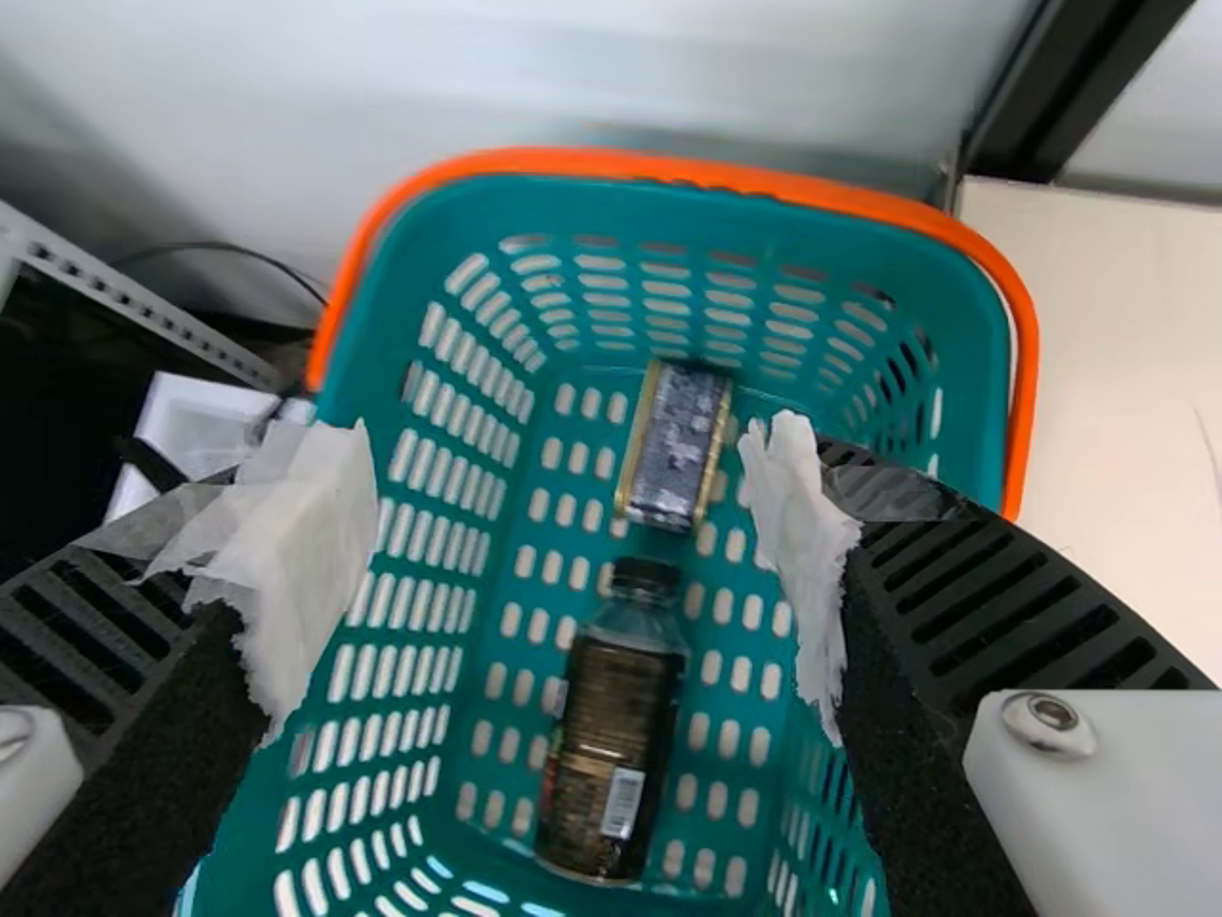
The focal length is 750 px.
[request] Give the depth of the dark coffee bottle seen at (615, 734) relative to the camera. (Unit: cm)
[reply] 38.3 cm.
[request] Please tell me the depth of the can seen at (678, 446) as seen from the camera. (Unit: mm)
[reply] 429 mm.
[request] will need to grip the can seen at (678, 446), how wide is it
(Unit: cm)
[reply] 5.1 cm.
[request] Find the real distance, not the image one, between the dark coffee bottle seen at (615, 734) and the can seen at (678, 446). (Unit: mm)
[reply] 160 mm.
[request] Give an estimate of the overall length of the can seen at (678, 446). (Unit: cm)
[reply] 9.9 cm.
